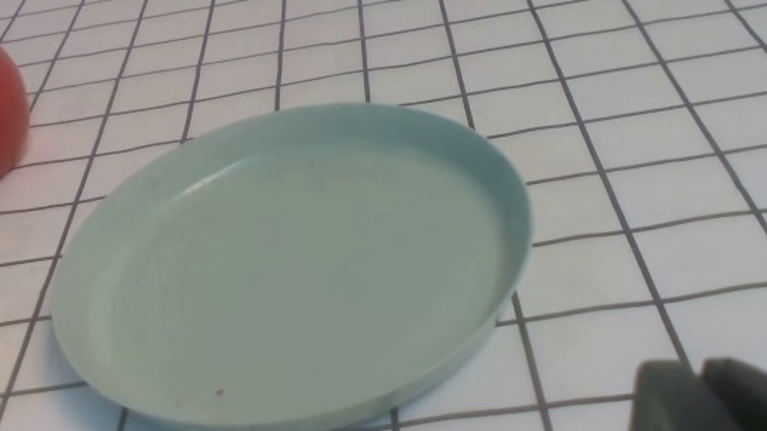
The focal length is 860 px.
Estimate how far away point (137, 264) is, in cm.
38.9
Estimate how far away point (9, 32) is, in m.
0.619
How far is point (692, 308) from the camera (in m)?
0.325
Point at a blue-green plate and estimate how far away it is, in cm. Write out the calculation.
Position in the image: (289, 264)
Edge pixels: (56, 332), (530, 214)
Apparent size = sqrt((530 - 56)^2 + (332 - 214)^2) = 488 px
Real size ≈ 19.6 cm
Distance = focal length * real size / apparent size = 860 * 19.6 / 488 = 34.5 cm
